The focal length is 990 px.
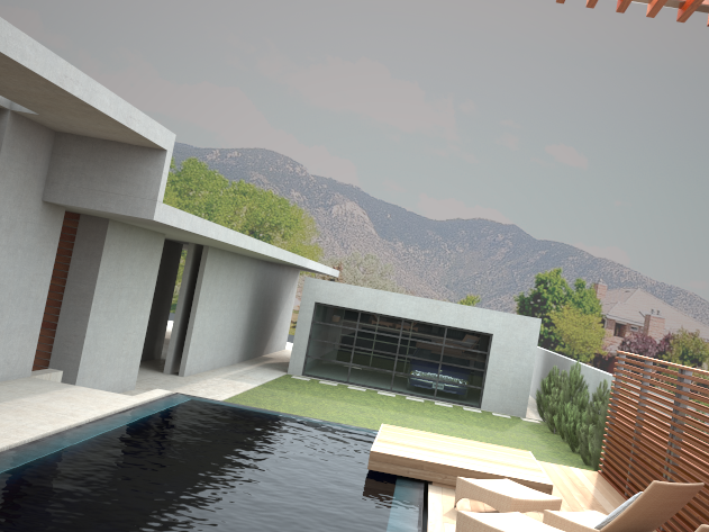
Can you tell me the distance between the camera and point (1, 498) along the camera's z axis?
7355mm

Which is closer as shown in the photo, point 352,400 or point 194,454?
point 194,454

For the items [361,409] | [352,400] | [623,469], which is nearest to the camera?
[623,469]

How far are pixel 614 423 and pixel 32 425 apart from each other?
7972 millimetres

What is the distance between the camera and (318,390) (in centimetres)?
2517

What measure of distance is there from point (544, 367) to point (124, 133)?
24.5m

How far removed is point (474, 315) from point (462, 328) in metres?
0.53

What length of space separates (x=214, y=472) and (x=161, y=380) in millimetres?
11858

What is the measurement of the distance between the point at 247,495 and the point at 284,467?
1.65 metres

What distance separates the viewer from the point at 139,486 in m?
8.50

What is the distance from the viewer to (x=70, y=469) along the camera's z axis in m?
8.66

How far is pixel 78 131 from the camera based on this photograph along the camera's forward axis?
1250cm

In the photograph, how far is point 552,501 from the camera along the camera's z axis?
31.6 feet

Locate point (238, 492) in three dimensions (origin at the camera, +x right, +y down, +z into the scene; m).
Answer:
(-1.02, 1.98, 8.92)

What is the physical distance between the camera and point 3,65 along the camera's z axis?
8.52 meters

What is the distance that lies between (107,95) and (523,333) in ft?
63.7

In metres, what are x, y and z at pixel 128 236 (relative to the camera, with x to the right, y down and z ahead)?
(-3.79, -0.50, 16.80)

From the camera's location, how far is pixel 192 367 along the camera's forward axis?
23.3 metres

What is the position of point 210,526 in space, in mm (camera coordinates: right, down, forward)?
(-1069, 1936, 7582)

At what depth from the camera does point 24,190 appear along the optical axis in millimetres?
12387

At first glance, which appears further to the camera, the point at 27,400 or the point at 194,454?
the point at 27,400

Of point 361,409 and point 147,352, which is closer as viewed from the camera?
point 361,409

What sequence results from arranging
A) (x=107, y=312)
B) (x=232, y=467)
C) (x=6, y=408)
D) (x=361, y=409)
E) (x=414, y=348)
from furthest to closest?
1. (x=414, y=348)
2. (x=361, y=409)
3. (x=107, y=312)
4. (x=6, y=408)
5. (x=232, y=467)
